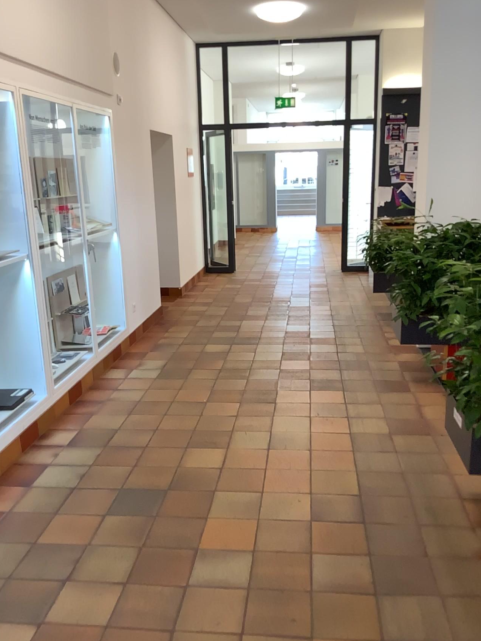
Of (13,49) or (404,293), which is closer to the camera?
(13,49)

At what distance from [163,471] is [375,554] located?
1.29 m

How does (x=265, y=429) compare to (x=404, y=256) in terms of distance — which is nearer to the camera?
(x=265, y=429)

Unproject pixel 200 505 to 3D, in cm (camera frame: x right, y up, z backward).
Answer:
(-20, -93, -302)

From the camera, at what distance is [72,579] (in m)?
2.49

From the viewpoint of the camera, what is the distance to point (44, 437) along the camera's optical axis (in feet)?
12.5

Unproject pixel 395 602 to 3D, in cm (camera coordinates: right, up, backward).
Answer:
(60, -108, -229)

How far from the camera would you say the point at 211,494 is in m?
3.12

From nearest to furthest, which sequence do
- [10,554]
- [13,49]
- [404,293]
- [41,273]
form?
[10,554] < [13,49] < [41,273] < [404,293]

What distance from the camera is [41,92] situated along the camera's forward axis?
151 inches

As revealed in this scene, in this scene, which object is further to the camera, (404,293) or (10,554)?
(404,293)

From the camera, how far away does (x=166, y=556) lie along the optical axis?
2.62m

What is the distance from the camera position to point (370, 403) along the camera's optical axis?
4.20m

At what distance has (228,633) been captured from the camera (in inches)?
85.7

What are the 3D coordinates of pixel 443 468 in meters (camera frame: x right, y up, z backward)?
(1.13, -0.82, -3.30)

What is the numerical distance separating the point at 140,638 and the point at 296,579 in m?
0.66

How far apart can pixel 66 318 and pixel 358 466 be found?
7.82 ft

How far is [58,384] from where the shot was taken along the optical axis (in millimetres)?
4227

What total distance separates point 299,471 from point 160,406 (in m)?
1.36

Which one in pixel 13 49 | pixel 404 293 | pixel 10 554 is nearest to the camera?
pixel 10 554

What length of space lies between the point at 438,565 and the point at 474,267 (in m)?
1.29

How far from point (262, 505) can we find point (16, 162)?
2583 millimetres

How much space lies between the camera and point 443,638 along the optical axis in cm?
211
